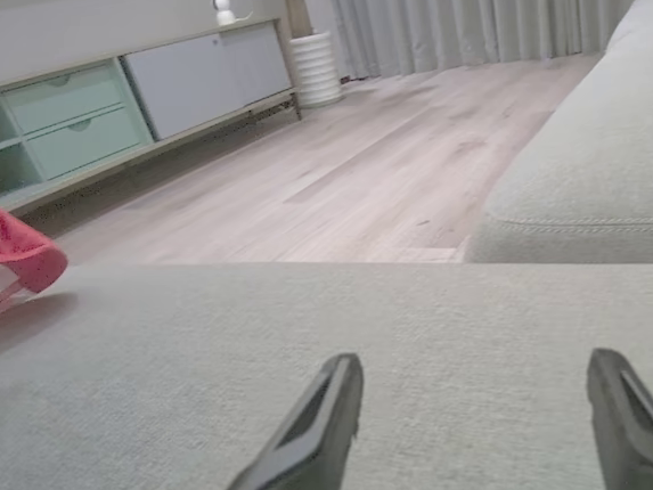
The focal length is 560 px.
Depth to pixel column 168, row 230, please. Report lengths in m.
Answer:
1.92 meters
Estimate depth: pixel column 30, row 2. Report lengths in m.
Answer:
2.47 meters
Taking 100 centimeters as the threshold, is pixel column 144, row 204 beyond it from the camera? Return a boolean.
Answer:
true
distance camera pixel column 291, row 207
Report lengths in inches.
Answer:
72 inches
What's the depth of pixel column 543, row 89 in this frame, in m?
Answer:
2.52 meters
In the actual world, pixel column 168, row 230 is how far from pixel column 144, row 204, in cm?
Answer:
42 centimeters
